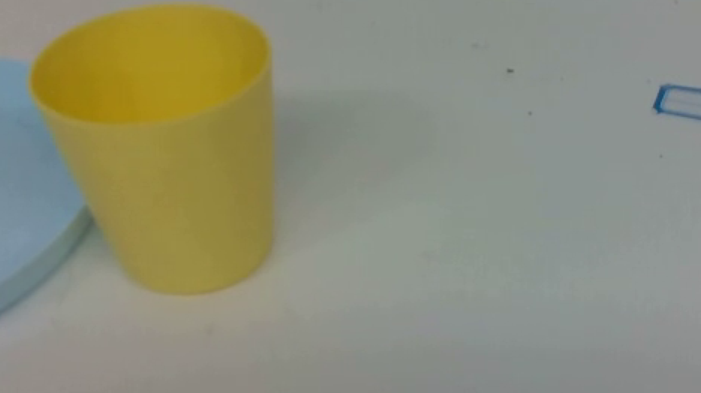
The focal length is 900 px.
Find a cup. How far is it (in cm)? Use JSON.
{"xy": [164, 147], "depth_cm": 27.0}
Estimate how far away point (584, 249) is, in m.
0.32
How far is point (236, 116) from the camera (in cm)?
27.9
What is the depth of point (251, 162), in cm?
29.6
